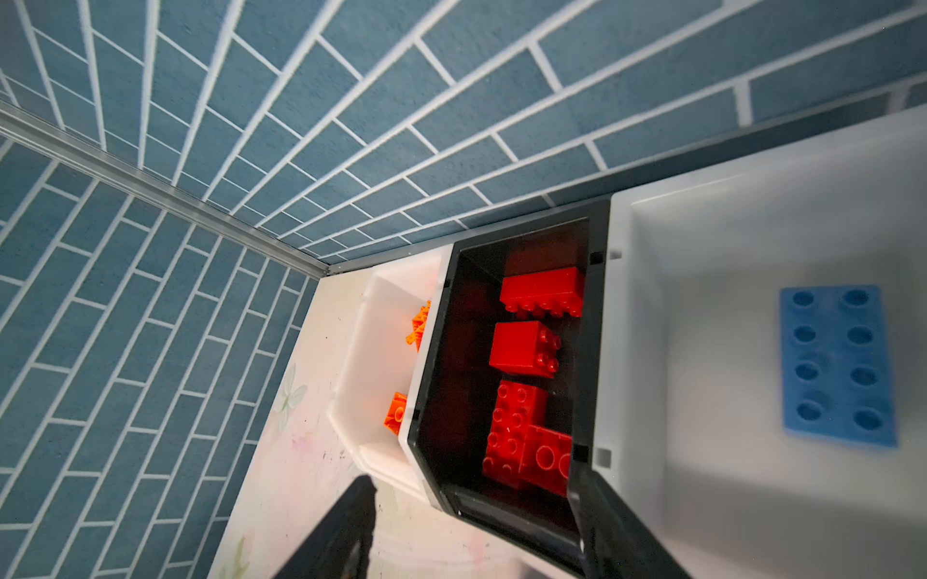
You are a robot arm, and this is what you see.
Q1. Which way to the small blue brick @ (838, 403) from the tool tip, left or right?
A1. right

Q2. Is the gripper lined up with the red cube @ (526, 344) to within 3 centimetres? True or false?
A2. False.

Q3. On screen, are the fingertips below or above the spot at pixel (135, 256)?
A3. Below.

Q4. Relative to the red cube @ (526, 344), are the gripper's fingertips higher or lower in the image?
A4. Lower.

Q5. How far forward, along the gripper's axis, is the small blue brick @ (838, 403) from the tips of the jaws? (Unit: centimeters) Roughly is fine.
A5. 4

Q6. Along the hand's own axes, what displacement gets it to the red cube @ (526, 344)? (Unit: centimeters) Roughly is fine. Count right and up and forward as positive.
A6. [4, -4, 13]

